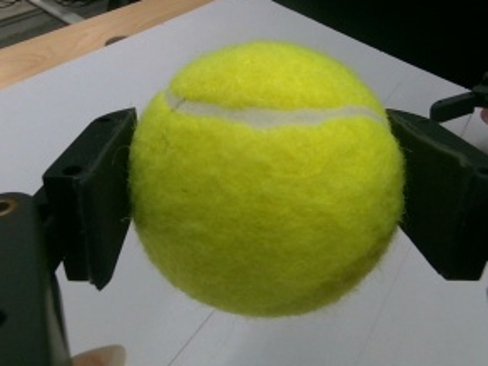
[request] How far should the jaws open to grab the yellow-green tennis ball?
[reply] 56 millimeters or so.
